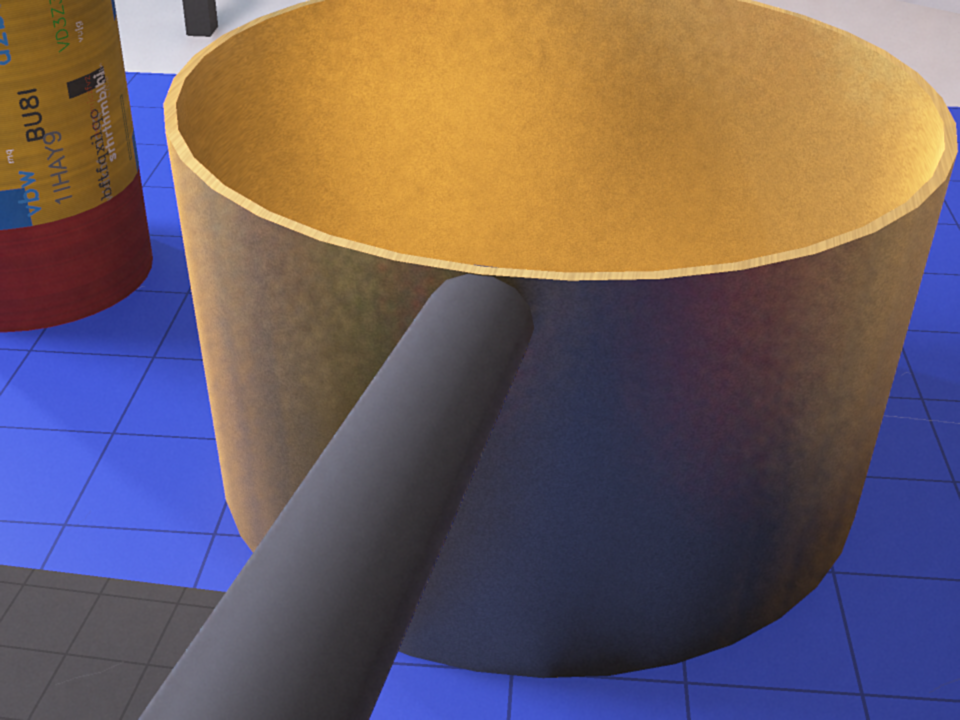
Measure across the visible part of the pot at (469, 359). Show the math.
Actual size ≈ 17.5 cm
Endpoints: (203, 359), (898, 359)
Apparent size = 898 - 203 = 695 px
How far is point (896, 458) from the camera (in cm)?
38.0
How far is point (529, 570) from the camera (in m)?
0.28
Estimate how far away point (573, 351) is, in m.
0.25
